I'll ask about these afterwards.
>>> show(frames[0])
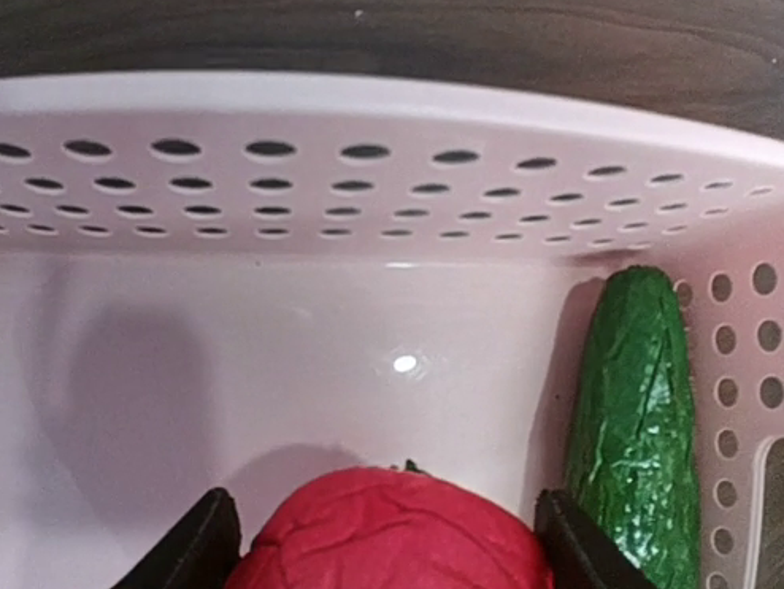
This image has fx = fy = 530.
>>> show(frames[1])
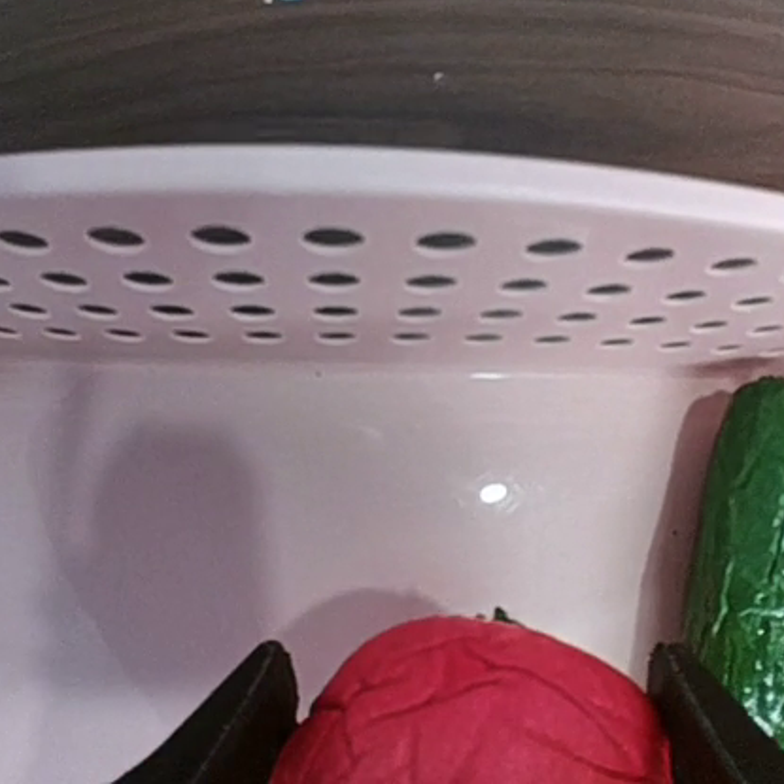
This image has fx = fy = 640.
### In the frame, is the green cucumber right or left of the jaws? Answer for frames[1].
right

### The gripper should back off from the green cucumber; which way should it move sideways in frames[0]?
left

